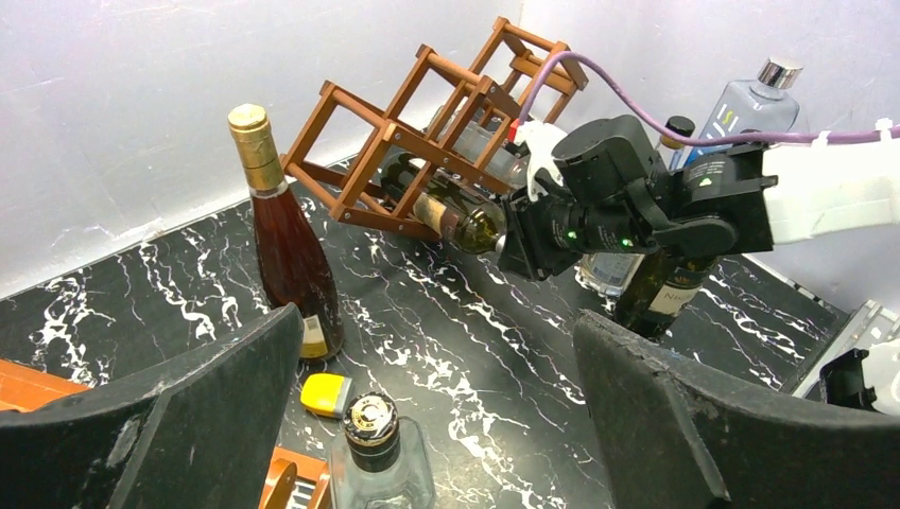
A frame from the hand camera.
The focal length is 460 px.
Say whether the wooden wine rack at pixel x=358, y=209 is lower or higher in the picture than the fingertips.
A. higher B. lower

A

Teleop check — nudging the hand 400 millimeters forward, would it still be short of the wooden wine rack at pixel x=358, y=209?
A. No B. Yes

A

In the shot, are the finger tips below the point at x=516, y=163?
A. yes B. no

A

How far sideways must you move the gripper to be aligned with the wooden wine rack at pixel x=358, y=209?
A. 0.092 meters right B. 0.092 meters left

B

